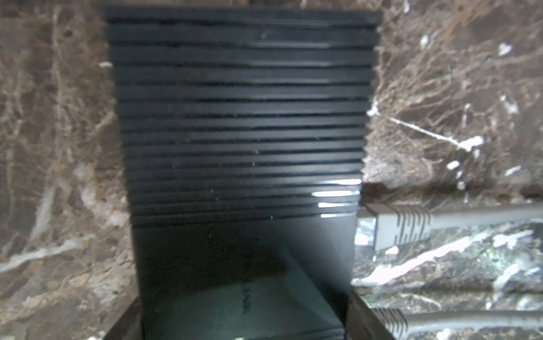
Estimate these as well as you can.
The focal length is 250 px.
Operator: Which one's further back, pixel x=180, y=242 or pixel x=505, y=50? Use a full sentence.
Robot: Of pixel x=180, y=242 and pixel x=505, y=50, the one sitting further away is pixel x=505, y=50.
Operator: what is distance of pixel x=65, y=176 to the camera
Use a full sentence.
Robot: Pixel x=65, y=176 lies at roughly 7.9 centimetres from the camera.
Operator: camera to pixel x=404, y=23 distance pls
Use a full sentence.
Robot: Relative to the camera, pixel x=404, y=23 sits at a depth of 9.1 centimetres.
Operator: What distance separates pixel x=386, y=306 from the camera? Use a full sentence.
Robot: The range from the camera to pixel x=386, y=306 is 12.5 centimetres.
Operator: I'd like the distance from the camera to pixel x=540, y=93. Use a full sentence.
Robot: The picture puts pixel x=540, y=93 at a depth of 11.1 centimetres.
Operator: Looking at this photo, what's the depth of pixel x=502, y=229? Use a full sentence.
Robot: The range from the camera to pixel x=502, y=229 is 12.6 centimetres.
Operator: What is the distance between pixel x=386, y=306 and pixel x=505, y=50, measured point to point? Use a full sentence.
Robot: Between pixel x=386, y=306 and pixel x=505, y=50, the distance is 11.0 centimetres.
